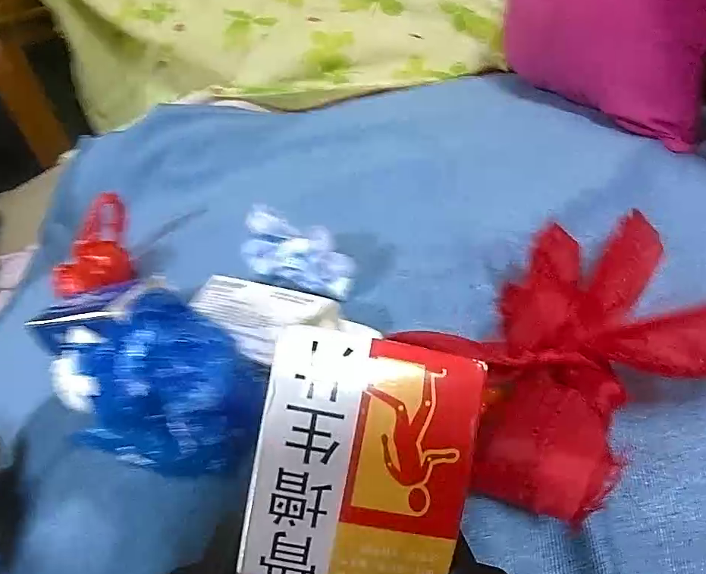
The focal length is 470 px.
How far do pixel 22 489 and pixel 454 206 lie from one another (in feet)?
1.052

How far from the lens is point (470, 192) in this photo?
305 millimetres

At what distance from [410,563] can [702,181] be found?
0.354 metres

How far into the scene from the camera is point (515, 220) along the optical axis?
0.264 m

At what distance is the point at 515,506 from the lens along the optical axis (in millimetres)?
135

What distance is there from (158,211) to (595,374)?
0.464m

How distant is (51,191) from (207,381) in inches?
26.86

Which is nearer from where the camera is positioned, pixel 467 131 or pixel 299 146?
pixel 467 131

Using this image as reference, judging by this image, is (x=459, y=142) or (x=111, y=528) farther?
(x=459, y=142)

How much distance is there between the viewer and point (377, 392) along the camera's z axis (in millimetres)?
91

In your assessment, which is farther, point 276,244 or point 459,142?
point 459,142

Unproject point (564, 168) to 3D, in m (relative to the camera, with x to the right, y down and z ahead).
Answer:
(0.151, -0.093, 0.309)

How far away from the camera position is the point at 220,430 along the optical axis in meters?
0.159

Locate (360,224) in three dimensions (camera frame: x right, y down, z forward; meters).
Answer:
(0.005, -0.042, 0.310)

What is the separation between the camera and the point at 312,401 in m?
0.090

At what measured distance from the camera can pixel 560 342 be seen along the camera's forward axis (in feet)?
0.473

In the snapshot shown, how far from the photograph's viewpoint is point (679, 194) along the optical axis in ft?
0.871

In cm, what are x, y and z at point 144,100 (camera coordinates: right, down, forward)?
(-44.6, -44.4, 91.7)

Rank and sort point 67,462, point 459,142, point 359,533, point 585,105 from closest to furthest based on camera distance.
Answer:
point 359,533, point 67,462, point 459,142, point 585,105

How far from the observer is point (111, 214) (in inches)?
14.88

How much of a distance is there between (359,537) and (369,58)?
0.788 m

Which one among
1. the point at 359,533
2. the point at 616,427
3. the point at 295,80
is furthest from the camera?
the point at 295,80

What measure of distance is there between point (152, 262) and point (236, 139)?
27.1 centimetres
